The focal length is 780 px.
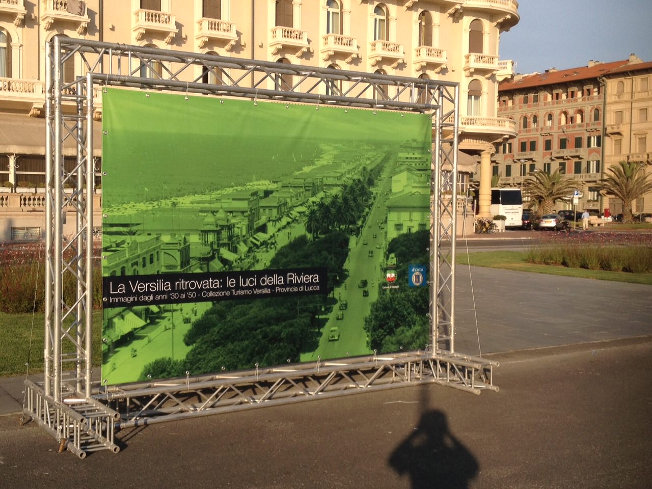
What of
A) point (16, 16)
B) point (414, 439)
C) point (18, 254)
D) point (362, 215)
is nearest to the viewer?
point (414, 439)

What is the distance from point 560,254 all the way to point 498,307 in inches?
441

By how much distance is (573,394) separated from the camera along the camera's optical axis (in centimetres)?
902

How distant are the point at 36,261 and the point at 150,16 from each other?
27.0 metres

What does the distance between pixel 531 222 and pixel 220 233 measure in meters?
60.5

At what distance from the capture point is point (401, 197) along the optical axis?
9164 millimetres

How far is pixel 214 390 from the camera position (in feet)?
28.7

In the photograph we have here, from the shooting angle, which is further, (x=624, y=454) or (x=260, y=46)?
(x=260, y=46)

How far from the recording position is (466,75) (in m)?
53.1

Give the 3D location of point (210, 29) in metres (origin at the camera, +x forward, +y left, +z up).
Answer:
(40.44, 5.98, 11.10)

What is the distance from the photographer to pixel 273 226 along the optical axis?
8.13 meters

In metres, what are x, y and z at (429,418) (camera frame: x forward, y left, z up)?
(7.89, -1.04, -1.76)

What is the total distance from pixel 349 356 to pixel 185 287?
2207 mm

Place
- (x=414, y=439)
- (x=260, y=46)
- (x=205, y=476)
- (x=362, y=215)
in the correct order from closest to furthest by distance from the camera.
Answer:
1. (x=205, y=476)
2. (x=414, y=439)
3. (x=362, y=215)
4. (x=260, y=46)

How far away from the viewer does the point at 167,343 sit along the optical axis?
755cm

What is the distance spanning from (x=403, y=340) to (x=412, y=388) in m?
0.57

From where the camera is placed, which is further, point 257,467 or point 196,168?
point 196,168

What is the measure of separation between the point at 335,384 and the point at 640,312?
8.73 meters

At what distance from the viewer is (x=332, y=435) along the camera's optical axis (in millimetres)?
7242

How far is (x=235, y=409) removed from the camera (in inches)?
310

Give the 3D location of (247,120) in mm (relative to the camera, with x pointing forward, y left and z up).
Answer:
(7980, 796, 1257)

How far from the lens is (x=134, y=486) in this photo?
5.77 metres

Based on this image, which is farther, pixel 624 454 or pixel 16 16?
pixel 16 16
